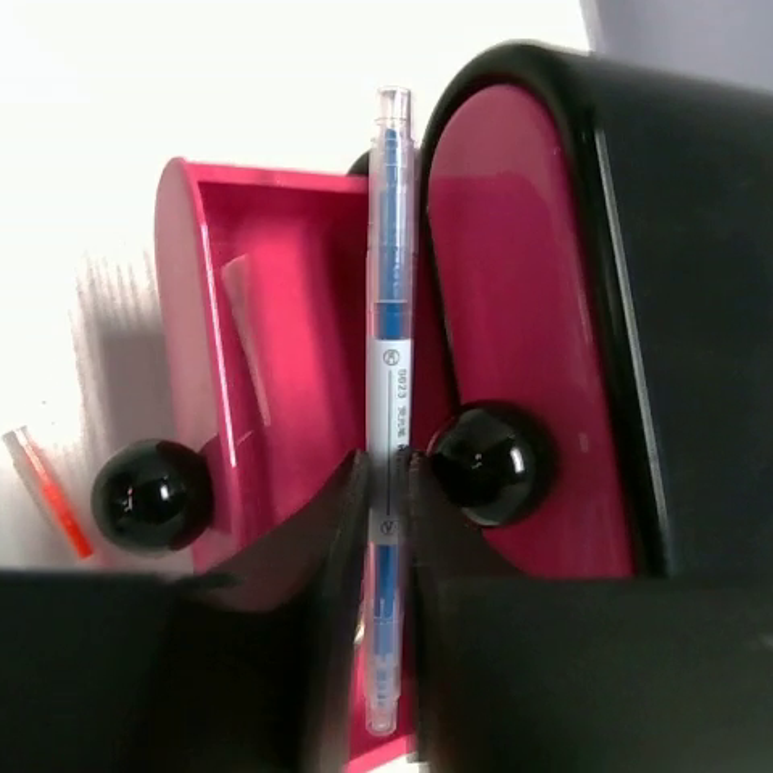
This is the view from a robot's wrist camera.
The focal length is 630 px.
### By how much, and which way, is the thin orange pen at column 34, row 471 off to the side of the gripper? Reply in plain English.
13.2 centimetres to the left to line up with the thin orange pen at column 34, row 471.

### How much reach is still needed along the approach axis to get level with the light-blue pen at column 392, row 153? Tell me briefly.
About 4.7 centimetres along the axis.

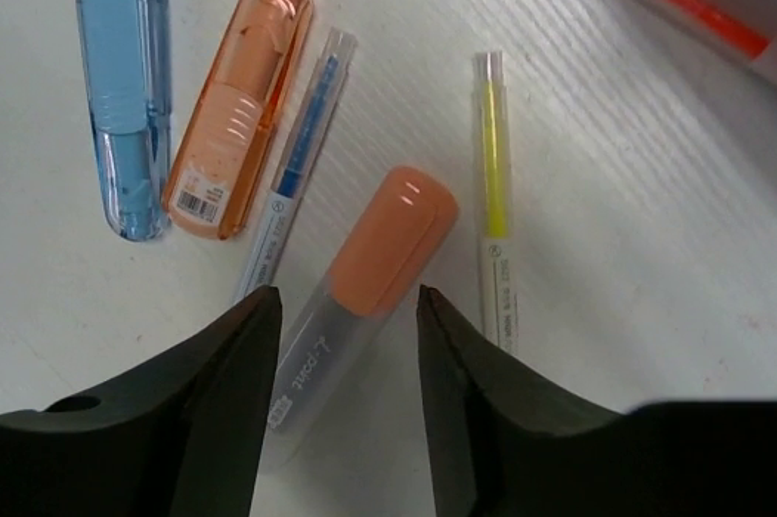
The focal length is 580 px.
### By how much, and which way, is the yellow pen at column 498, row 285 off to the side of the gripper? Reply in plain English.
4.5 centimetres to the right to line up with the yellow pen at column 498, row 285.

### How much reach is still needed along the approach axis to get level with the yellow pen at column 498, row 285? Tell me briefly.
About 2.0 centimetres along the axis.

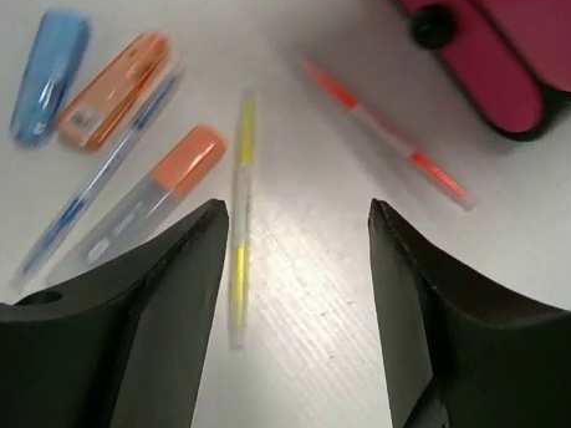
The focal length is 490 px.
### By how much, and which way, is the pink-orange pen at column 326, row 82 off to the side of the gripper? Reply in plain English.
1.1 centimetres to the right to line up with the pink-orange pen at column 326, row 82.

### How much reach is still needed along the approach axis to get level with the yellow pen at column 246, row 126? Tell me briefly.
About 12.4 centimetres along the axis.

